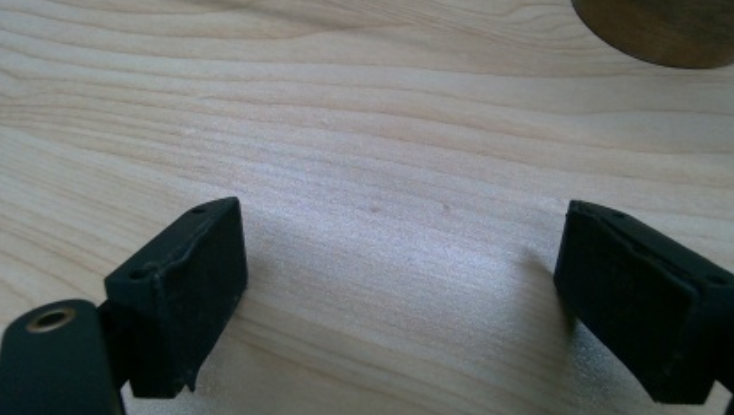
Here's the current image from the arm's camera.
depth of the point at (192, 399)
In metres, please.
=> Estimated at 0.088 metres.
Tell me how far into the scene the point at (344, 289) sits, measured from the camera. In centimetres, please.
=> It's roughly 9.9 centimetres from the lens.
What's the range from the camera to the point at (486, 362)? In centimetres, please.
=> Roughly 9.1 centimetres from the viewpoint.
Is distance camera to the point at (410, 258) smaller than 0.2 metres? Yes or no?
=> yes
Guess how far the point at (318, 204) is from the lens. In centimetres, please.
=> It's 11.0 centimetres away.
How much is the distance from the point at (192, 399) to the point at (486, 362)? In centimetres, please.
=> Just about 6.9 centimetres.
